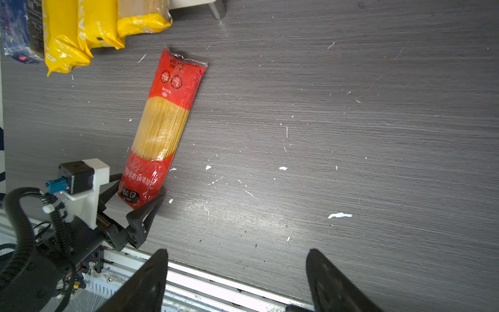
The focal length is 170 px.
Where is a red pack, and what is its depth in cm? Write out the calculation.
Pixel: (179, 72)
Edge pixels: (131, 206), (184, 58)
Span in the image = sqrt((184 - 131)^2 + (206 - 58)^2) = 157 px
Actual span: about 27.7 cm
Distance = focal length * actual span / span in the image = 170 * 27.7 / 157 = 30.0 cm
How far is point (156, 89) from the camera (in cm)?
31.1
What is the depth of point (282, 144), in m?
0.297
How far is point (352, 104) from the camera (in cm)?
26.7
